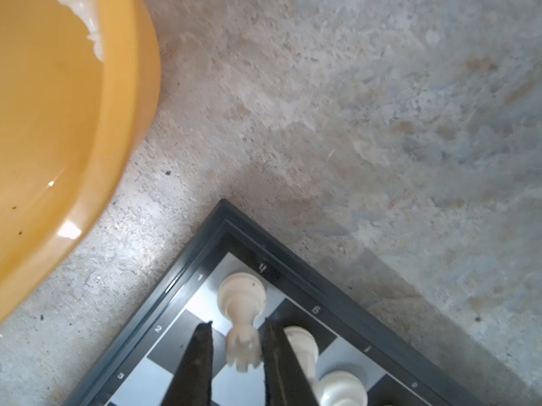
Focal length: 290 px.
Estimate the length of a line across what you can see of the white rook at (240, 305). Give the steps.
True span ≈ 2.9 cm
Opposite edges: (235, 366), (244, 272)
Span in pixels = √((244 - 235)² + (366 - 272)²) = 94 px
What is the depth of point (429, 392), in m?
0.122
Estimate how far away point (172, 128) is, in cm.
11.6
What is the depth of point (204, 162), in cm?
11.9
